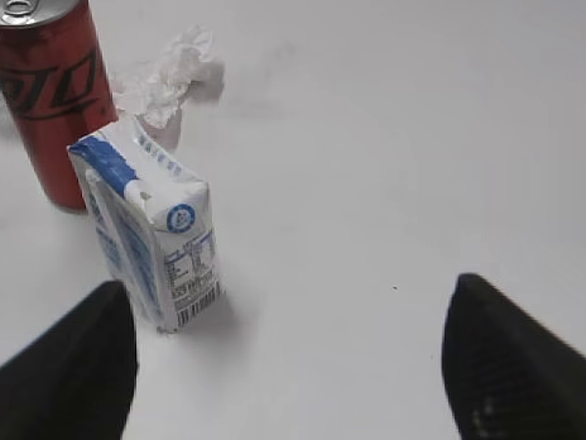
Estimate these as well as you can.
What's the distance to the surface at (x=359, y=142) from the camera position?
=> Depth: 438 millimetres.
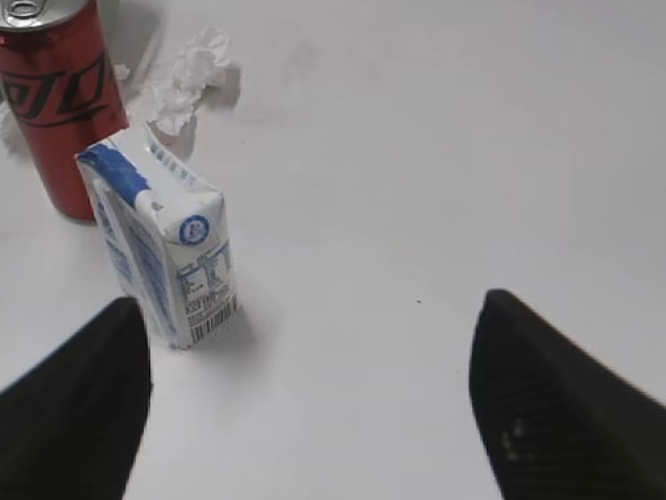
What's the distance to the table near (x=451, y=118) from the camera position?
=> Depth: 458 millimetres.
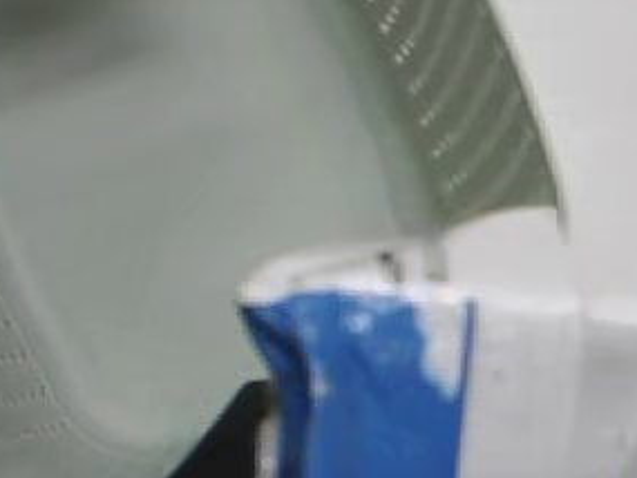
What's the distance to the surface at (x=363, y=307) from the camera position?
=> Depth: 79 millimetres.
